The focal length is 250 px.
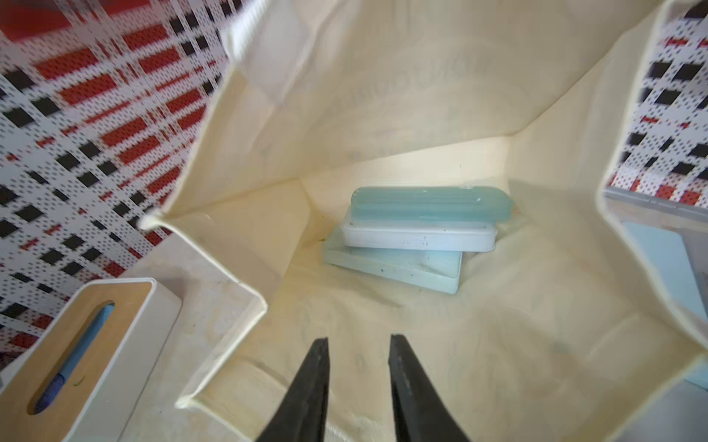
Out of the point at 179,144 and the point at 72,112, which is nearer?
the point at 72,112

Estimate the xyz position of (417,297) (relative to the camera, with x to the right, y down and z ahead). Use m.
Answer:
(0.078, 0.095, 0.316)

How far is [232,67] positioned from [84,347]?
1.362ft

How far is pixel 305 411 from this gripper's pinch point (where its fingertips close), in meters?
0.031

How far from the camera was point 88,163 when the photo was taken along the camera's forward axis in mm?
411

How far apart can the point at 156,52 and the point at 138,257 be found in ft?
1.222

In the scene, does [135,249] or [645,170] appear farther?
[135,249]

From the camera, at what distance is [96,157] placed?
41.6 centimetres

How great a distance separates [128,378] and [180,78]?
0.472 meters

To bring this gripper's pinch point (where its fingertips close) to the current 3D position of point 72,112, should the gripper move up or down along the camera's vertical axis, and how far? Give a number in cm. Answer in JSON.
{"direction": "up", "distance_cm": 20.0}

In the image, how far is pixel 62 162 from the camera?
15.21 inches

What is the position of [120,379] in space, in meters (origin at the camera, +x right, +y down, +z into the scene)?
(-0.281, 0.180, 0.295)

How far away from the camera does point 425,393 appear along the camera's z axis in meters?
0.070

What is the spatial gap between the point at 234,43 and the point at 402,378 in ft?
0.430

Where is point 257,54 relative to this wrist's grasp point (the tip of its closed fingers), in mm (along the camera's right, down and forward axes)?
(-43, -116, 11)

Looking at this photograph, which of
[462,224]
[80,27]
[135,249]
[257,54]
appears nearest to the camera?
[257,54]

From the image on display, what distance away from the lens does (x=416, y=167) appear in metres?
0.319

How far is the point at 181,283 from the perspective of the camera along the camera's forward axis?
0.418m

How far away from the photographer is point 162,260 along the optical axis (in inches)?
17.91

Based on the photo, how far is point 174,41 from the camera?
17.85 inches

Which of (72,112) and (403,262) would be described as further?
(72,112)

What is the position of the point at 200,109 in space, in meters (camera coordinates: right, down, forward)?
(-0.331, -0.212, 0.526)

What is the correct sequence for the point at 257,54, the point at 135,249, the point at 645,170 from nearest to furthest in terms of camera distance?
the point at 257,54 → the point at 645,170 → the point at 135,249

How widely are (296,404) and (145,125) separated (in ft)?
1.885

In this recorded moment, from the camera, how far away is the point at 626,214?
1.341 feet

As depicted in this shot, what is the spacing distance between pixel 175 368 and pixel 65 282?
0.977 ft

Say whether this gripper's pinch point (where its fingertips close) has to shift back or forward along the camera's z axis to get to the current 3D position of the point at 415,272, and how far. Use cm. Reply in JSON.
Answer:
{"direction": "forward", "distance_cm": 21.4}
